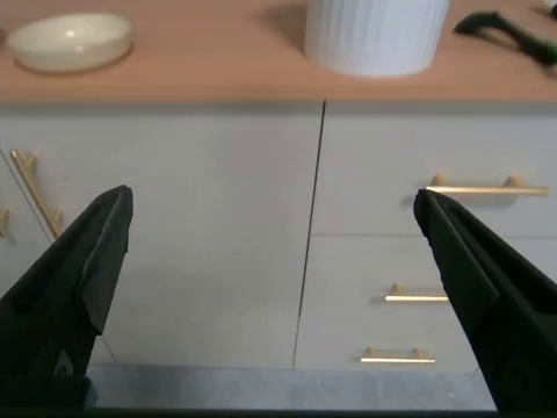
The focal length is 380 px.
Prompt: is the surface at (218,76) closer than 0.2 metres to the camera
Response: nope

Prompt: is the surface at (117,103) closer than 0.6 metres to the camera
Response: yep

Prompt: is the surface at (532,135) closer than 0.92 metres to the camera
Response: yep

